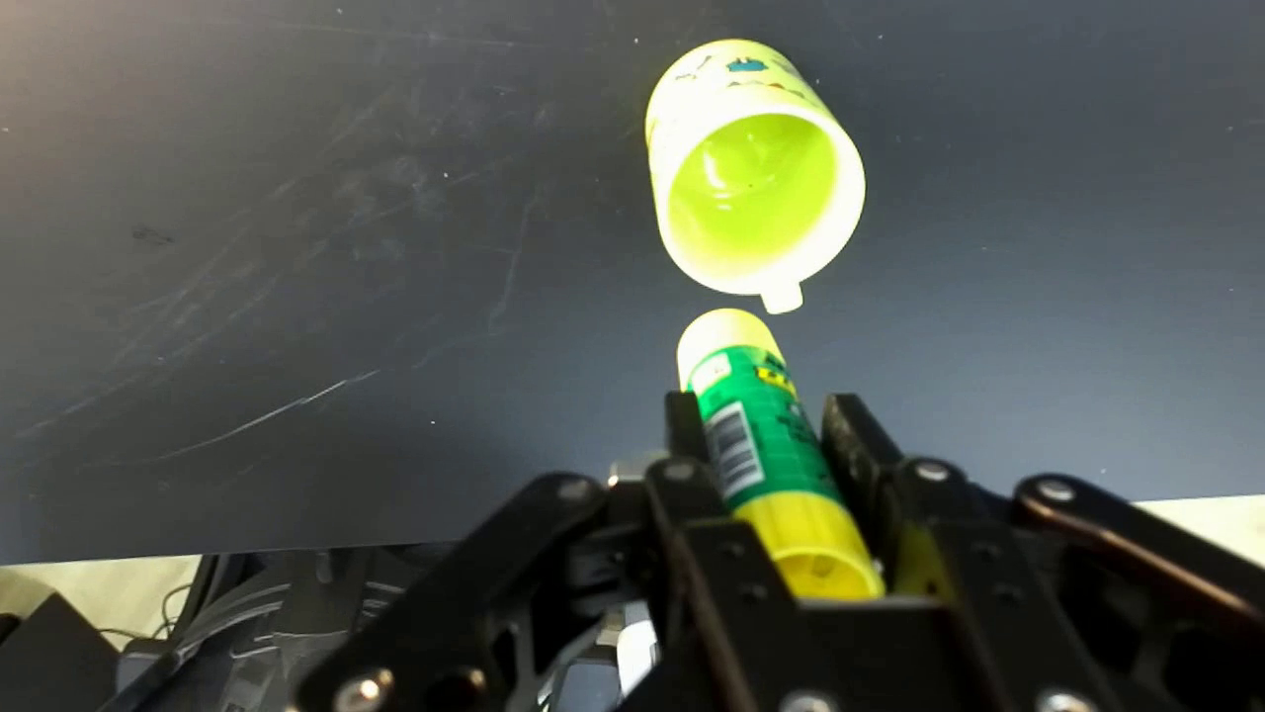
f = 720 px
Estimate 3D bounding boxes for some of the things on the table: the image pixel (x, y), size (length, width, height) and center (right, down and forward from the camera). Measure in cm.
- yellow plastic cup: [757, 187], [9.5, 9.1, 9.9], [5.0, -9.1, 33.9] cm

